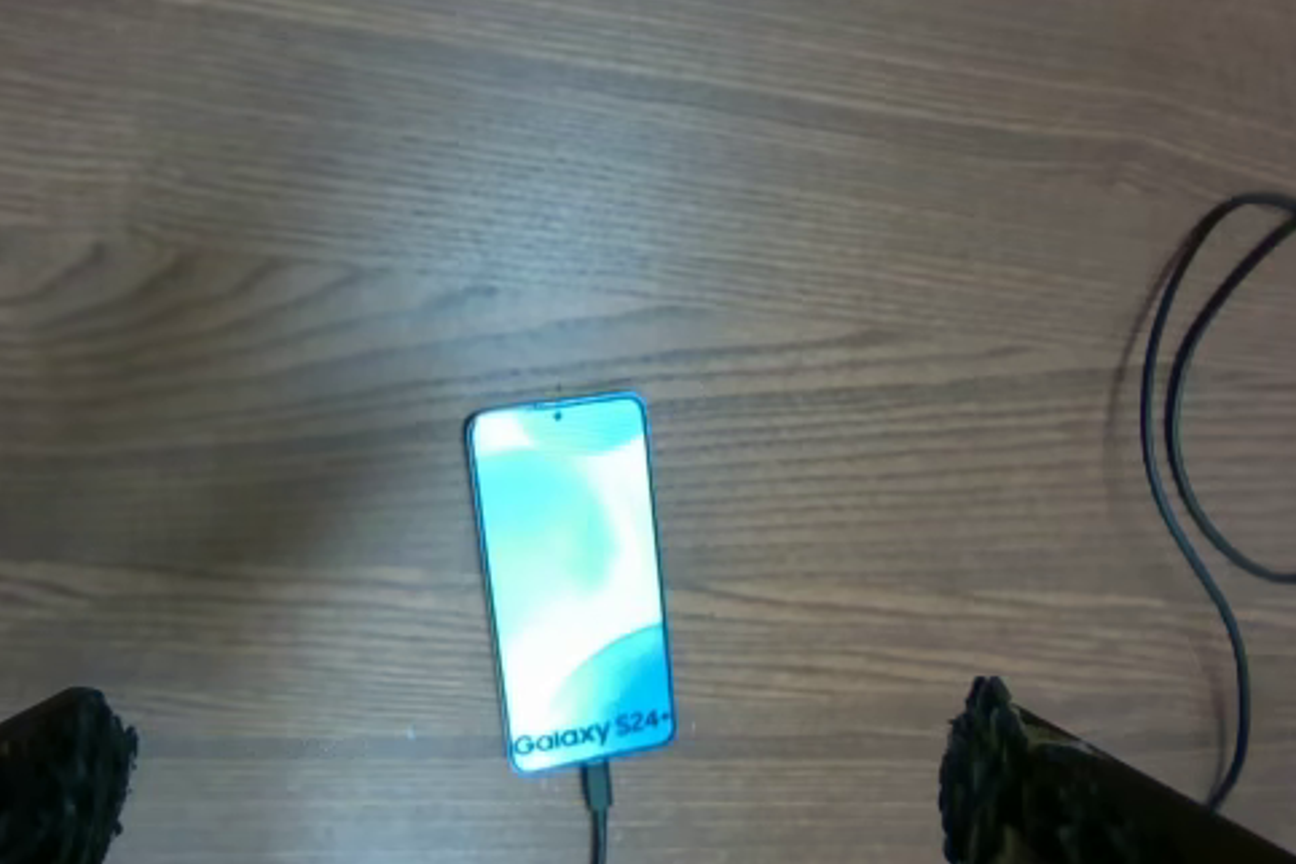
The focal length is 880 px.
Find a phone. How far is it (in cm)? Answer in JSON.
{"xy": [559, 454], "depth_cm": 36.1}
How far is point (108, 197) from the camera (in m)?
0.322
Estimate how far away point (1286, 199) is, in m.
0.434
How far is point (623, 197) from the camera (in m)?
0.362
